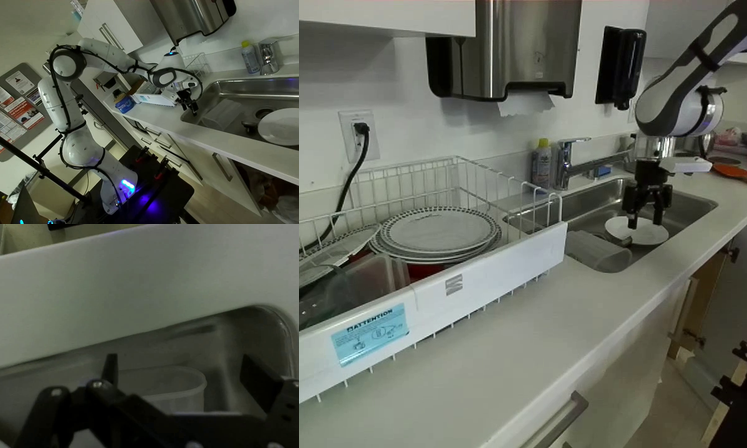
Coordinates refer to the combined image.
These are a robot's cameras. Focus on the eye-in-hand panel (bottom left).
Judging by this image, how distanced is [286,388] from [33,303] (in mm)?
203

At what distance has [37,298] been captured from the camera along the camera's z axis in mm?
204

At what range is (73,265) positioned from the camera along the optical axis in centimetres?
20.4

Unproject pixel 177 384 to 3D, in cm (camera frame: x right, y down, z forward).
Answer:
(4.6, 8.3, 38.8)

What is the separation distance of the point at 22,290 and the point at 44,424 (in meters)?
0.16

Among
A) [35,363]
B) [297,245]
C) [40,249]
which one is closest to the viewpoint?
[40,249]

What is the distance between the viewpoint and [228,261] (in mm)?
223

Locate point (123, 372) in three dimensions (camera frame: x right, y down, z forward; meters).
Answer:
(-0.044, 0.060, 0.369)

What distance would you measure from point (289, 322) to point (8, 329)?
0.29 metres

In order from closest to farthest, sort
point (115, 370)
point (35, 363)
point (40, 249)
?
point (115, 370) → point (40, 249) → point (35, 363)

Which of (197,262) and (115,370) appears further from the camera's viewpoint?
(197,262)

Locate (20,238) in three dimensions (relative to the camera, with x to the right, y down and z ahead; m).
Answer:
(-0.533, -0.406, 0.920)

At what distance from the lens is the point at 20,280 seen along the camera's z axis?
0.20 m

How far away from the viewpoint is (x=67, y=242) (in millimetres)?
202

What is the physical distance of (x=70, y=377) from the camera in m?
0.36

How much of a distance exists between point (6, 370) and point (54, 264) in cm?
22.4

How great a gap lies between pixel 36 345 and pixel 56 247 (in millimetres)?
92

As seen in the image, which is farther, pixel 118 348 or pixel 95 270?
pixel 118 348

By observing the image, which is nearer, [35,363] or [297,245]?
[297,245]

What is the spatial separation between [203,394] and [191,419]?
0.32 meters

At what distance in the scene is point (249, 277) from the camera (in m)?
0.23

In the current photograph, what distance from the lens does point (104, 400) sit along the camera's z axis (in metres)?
0.10

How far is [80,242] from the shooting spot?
0.20 meters
